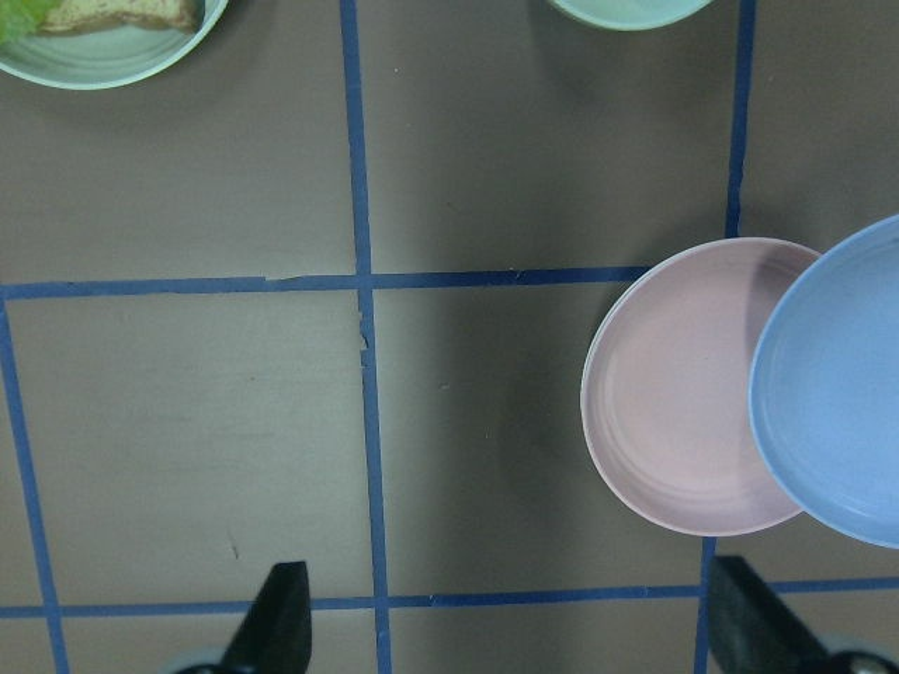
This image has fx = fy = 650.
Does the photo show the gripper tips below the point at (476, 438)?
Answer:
Yes.
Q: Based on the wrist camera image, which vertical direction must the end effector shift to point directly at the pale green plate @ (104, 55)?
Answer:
Should be up.
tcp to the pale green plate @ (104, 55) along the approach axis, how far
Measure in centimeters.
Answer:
25.0 centimeters forward.
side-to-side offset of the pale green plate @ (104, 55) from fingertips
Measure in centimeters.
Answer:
It comes to 22.3 centimeters to the left.
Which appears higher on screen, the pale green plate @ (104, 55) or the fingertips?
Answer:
In the photo, the pale green plate @ (104, 55) appears higher than the fingertips.
